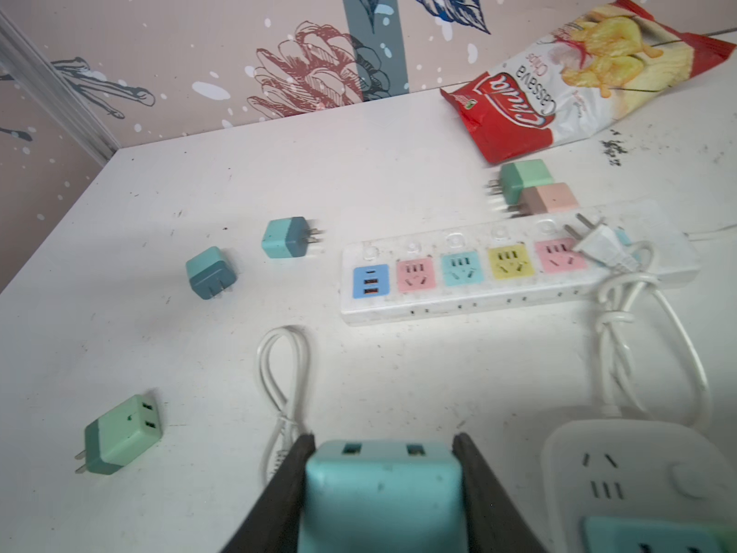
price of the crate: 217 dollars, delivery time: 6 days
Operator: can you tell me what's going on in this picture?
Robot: a gripper's dark fingers hold a teal block-shaped item over a white table with small plug adapters, a power strip, white cords and a bag of cassava chips.
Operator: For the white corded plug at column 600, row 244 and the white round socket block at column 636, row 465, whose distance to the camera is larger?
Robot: white corded plug
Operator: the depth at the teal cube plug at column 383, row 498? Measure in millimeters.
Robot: 73
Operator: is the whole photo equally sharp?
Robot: no, the things closest to the camera at the bottom look blurry while the table further back is clearer.
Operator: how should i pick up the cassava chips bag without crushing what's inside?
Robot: gently, by its sealed edge
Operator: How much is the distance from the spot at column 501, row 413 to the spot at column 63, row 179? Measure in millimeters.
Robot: 821
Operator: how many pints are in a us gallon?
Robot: there are 8 pints in a us gallon.
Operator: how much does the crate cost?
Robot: 217 dollars
